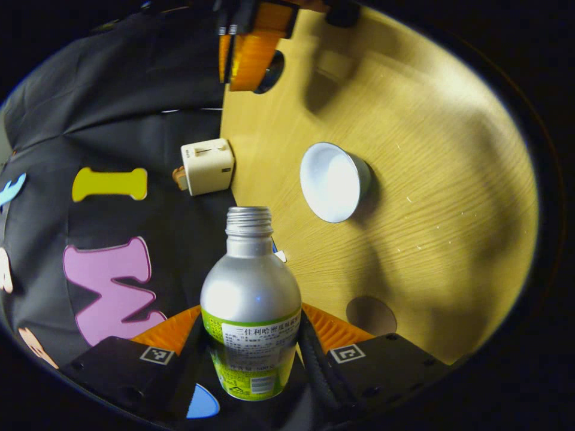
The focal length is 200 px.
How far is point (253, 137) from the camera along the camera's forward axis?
405mm

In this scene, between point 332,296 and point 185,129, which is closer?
point 332,296

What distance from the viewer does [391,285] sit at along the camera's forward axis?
181 mm

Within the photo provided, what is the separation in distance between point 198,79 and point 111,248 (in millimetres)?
646

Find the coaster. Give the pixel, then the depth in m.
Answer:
(372, 314), 0.208 m

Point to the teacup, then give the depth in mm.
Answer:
[333, 181], 183 mm

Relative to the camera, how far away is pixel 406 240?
0.159 m

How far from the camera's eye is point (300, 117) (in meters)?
0.241

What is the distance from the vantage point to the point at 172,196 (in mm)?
544

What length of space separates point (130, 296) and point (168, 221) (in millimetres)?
280

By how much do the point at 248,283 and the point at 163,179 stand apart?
2.104ft

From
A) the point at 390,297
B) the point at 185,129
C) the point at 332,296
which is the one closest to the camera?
the point at 390,297

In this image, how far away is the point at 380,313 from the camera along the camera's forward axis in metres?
0.196

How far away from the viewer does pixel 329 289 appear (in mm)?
293

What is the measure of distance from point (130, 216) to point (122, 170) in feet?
0.768

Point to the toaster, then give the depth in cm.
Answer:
(208, 166), 49.0 cm

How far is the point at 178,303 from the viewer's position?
0.389 m

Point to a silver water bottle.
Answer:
[251,288]

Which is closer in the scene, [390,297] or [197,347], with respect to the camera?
[197,347]

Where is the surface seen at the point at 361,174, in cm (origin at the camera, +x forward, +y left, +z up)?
(15.2, -6.3, 3.9)

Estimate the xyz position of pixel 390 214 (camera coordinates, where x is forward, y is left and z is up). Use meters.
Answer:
(0.172, -0.103, 0.002)
